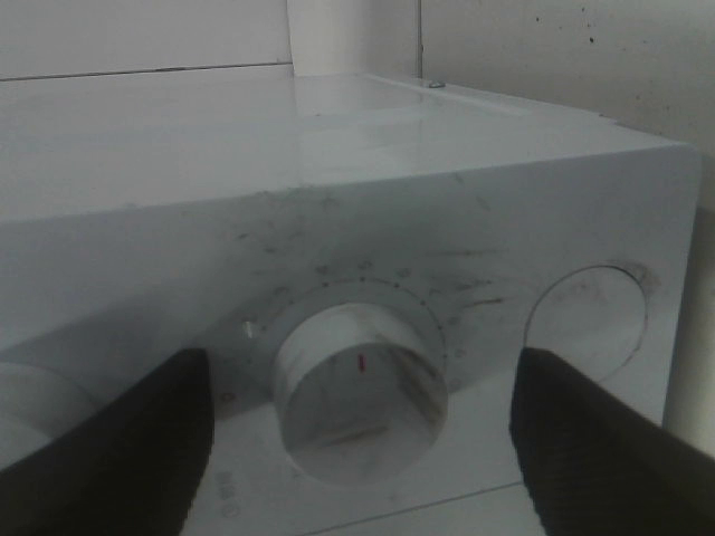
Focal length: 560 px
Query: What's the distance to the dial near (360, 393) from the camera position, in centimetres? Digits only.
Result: 11.6
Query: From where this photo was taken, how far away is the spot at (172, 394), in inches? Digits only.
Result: 3.9
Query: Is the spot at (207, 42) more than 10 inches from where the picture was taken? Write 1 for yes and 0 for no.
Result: 1
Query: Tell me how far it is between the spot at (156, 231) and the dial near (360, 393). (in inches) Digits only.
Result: 2.1
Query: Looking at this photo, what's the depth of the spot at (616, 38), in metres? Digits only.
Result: 0.189
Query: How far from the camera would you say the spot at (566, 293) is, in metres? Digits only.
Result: 0.141
